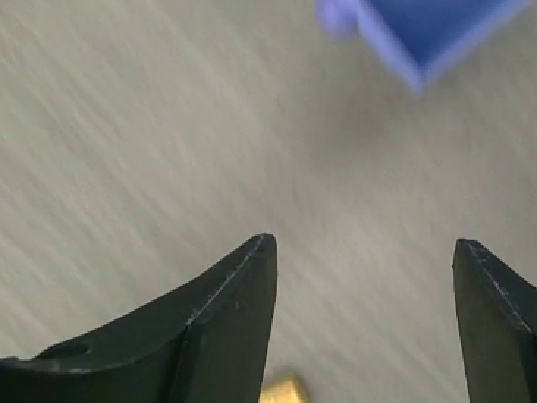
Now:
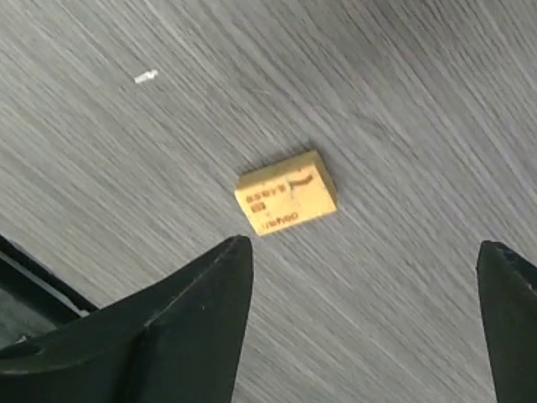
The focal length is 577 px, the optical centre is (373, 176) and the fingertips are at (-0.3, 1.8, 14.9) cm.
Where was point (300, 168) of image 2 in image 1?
[281, 383]
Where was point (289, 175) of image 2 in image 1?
[274, 388]
